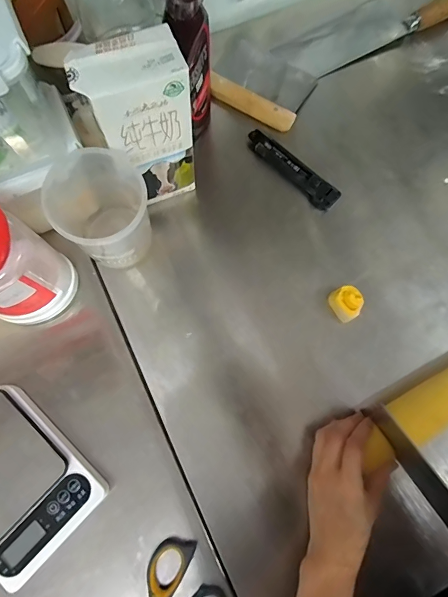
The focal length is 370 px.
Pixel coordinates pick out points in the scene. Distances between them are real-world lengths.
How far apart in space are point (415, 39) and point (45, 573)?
2.945 feet

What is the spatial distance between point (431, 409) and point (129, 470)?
1.181ft

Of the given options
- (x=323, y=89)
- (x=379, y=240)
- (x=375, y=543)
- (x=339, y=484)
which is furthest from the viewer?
(x=323, y=89)

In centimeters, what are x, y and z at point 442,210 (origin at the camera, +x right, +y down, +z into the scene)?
(30.2, -12.2, 51.8)

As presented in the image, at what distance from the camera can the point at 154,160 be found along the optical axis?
0.430 metres

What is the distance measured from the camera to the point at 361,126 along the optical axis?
1.781 ft

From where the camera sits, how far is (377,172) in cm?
52.1

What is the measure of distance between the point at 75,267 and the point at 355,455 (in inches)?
15.63

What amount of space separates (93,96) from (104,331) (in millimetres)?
261

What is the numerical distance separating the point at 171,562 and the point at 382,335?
364 mm

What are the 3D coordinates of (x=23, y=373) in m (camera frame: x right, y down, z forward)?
(-0.245, 0.091, 0.458)

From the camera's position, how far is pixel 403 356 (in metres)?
0.474

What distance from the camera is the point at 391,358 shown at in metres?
0.475

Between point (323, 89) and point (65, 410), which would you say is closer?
point (65, 410)

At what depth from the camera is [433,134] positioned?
557 mm

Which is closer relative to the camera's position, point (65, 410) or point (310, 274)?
point (65, 410)

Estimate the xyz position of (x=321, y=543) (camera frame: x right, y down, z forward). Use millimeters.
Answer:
(100, 252, 384)

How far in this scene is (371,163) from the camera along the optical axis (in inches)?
20.63

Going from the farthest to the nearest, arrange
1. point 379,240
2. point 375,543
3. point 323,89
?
point 323,89 → point 379,240 → point 375,543

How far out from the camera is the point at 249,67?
60.1cm

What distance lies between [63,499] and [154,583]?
13.3cm

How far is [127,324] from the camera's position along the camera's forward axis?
0.474m
